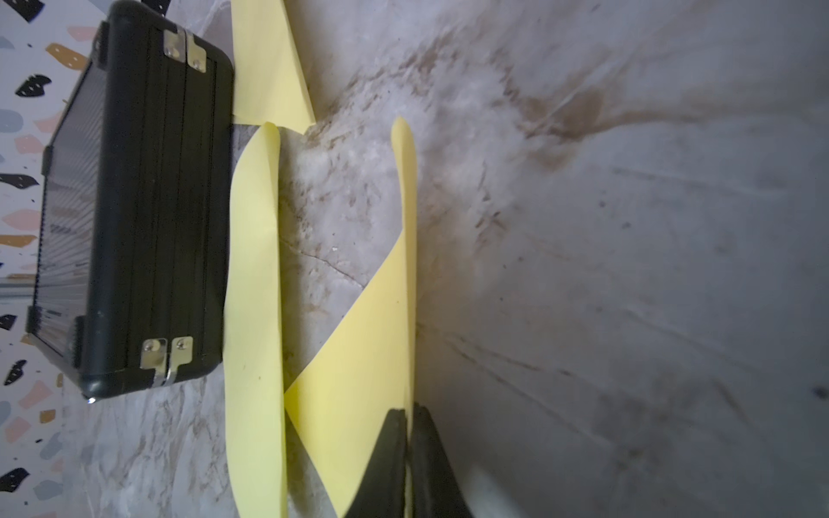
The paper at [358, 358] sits 35mm from the gripper's fingertips.
